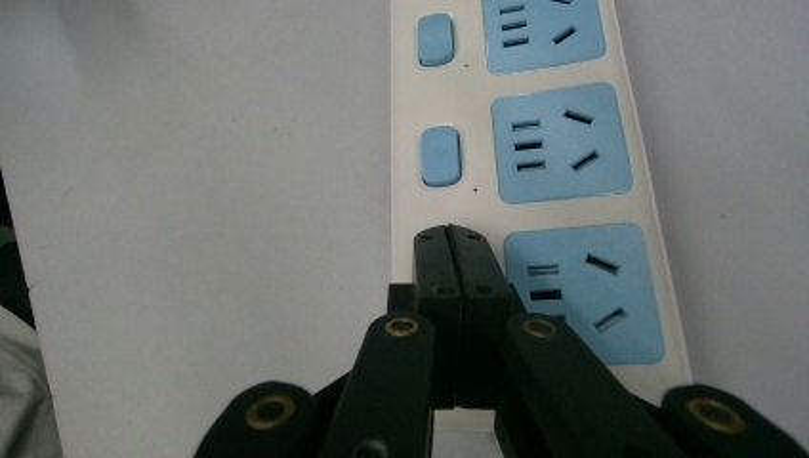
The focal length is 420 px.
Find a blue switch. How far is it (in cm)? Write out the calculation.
Pixel: (435, 41)
Opposite edges: (418, 40), (453, 40)
Size in pixels = 453 − 418 = 35 px
Real size ≈ 1.1 cm
Depth = focal length × real size ÷ size in pixels = 420 × 1.1 ÷ 35 = 13.2 cm
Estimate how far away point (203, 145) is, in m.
0.185
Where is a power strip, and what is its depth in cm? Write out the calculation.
Pixel: (521, 166)
Opposite edges: (394, 201), (653, 201)
Size in pixels = 653 − 394 = 259 px
Real size ≈ 6.9 cm
Depth = focal length × real size ÷ size in pixels = 420 × 6.9 ÷ 259 = 11.2 cm
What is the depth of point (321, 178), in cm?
16.4
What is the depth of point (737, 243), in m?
0.123
